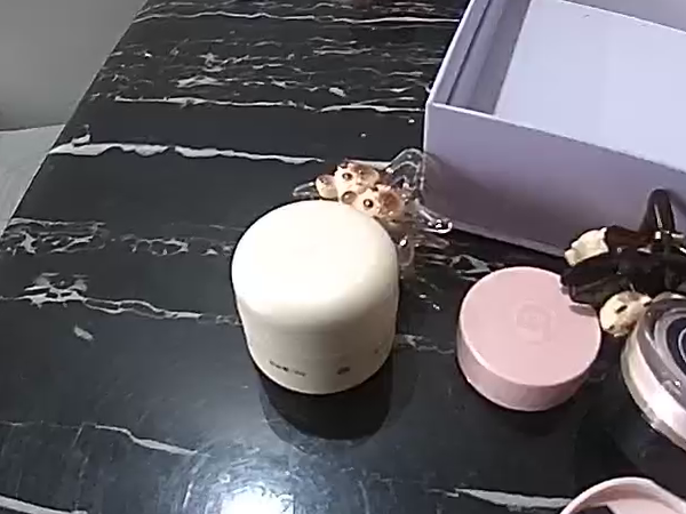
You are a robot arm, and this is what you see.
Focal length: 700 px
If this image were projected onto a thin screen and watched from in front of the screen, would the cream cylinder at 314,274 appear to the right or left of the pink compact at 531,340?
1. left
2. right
1

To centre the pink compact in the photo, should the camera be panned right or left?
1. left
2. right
2

